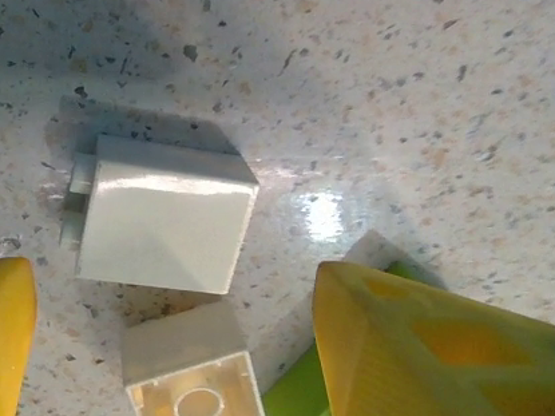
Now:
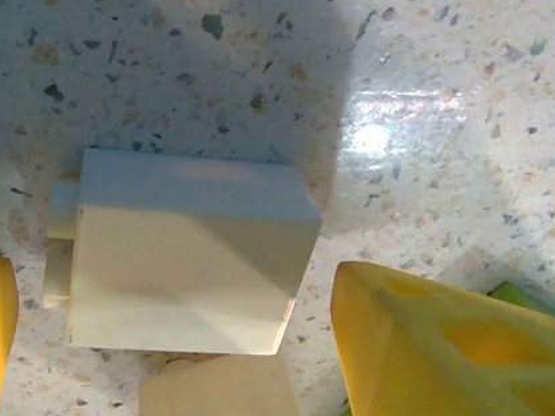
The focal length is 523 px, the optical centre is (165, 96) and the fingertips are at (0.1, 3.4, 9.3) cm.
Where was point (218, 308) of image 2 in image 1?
[187, 253]
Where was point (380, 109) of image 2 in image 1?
[300, 118]
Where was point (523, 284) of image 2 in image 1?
[409, 263]
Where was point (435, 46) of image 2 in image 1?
[335, 75]
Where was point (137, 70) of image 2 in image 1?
[138, 79]
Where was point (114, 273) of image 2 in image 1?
[115, 226]
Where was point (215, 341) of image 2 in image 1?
[183, 279]
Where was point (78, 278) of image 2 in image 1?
[89, 227]
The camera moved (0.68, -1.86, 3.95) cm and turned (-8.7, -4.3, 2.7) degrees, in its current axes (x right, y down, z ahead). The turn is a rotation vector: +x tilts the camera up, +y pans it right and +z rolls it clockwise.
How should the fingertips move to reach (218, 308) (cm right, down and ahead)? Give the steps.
Same point in image 1: (187, 253)
Lens distortion: small
Corrected for the turn = (187, 253) rotated by (8.7, 4.3, -2.7) degrees = (231, 168)
Disparity in y = 168 − 308 = -140 px
Pixels from centre = 168 − 96 = 72 px
Depth = (focal length × move down − pixels from centre × move ahead) / disparity = (523 × (-1.86) − 72 × 3.95) / (-140) = (-972.78 − 284.4) / (-140) = -1257.18 / (-140) = 9.0 cm
Right of the camera = (x − centre x) × depth / focal length = (218 − 165) × 9.0 / 523 = 0.9 cm
Down from the camera = (y − centre y) × depth / focal length = (308 − 96) × 9.0 / 523 = 3.6 cm
Offset = (right, down, depth) − fingertips = (0.9, 3.6, 9.0) − (0.1, 3.4, 9.3) = (0.8, 0.2, -0.3) cm
Between the fingers? yes
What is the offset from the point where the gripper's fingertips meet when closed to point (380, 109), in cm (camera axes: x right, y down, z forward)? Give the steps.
Same point in image 1: (300, 118)
Lens distortion: small
Corrected for the turn = (300, 118) rotated by (8.7, 4.3, -2.7) degrees = (343, 30)
Disparity in y = 30 − 109 = -79 px
Pixels from centre = 30 − 96 = -66 px
Depth = (focal length × move down − pixels from centre × move ahead) / disparity = (523 × (-1.86) − (-66) × 3.95) / (-79) = (-972.78 − (-260.7)) / (-79) = -712.08 / (-79) = 9.0 cm
Right of the camera = (x − centre x) × depth / focal length = (380 − 165) × 9.0 / 523 = 3.7 cm
Down from the camera = (y − centre y) × depth / focal length = (109 − 96) × 9.0 / 523 = 0.2 cm
Offset = (right, down, depth) − fingertips = (3.7, 0.2, 9.0) − (0.1, 3.4, 9.3) = (3.6, -3.2, -0.3) cm
Between the fingers? no
